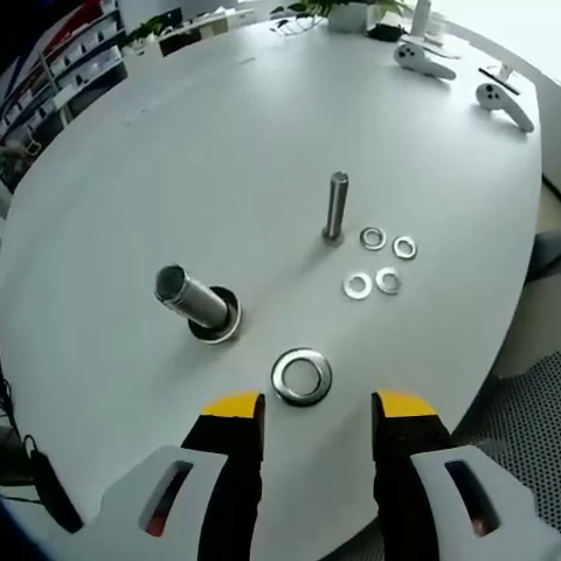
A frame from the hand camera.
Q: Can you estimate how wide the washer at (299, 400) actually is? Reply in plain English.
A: It's about 3.6 cm across.
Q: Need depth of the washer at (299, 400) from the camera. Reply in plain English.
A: Roughly 13.8 cm from the viewpoint.
